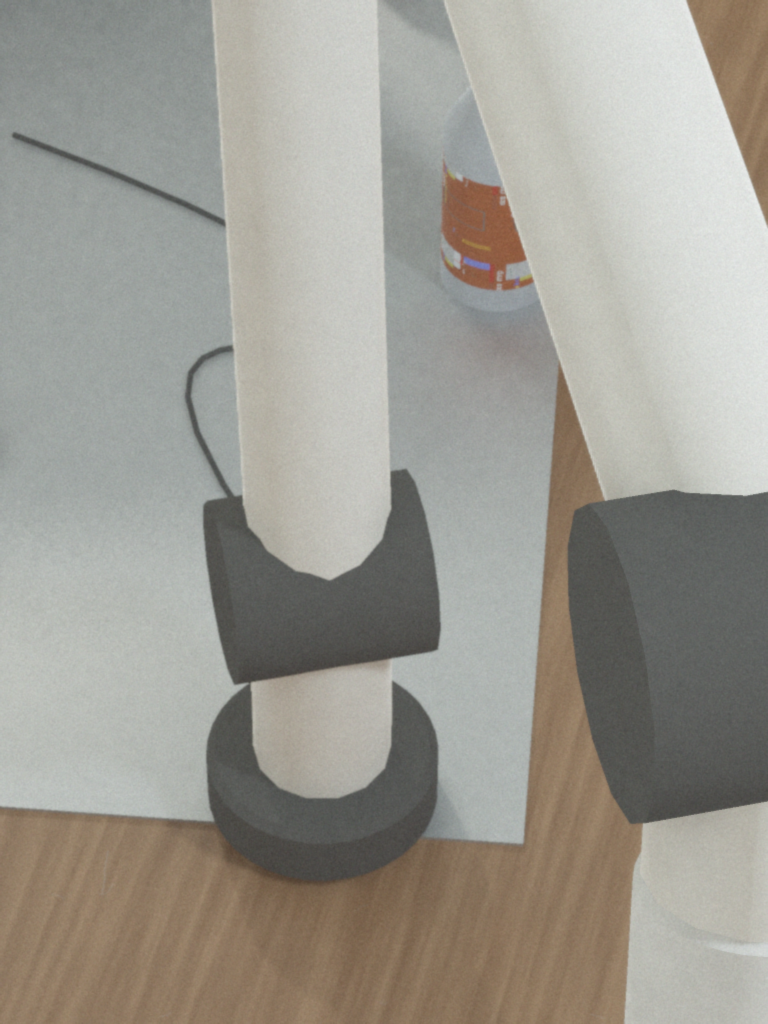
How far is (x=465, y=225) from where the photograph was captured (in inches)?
69.19

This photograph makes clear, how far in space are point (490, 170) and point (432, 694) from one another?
0.279 metres

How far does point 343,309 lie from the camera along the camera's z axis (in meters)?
1.344

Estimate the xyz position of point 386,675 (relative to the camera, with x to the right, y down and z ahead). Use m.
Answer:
(0.001, 0.071, 1.498)

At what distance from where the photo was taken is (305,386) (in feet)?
4.474

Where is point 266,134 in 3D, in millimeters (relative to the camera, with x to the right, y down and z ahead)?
(-44, -141, 1290)

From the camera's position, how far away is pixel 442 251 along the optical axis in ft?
5.884

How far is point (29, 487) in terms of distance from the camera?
5.596ft

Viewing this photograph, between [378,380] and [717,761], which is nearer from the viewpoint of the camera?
[717,761]

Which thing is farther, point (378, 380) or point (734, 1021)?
point (378, 380)

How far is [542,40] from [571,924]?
0.709m

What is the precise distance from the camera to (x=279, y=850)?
5.008ft

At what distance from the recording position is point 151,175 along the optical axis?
1.864 m

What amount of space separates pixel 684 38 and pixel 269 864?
71.0 centimetres

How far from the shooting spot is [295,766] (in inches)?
59.71

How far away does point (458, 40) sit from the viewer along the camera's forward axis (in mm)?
925

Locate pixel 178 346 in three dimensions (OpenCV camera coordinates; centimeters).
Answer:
(-10.6, -8.5, 177.4)

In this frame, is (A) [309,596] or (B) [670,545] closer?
(B) [670,545]

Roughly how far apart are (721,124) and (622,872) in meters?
0.708

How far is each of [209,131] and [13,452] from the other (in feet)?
0.854

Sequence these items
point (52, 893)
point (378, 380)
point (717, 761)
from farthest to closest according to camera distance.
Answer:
point (52, 893) > point (378, 380) > point (717, 761)

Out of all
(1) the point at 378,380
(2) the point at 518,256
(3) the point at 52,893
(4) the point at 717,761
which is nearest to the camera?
(4) the point at 717,761

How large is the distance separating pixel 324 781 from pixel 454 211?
36.6 centimetres
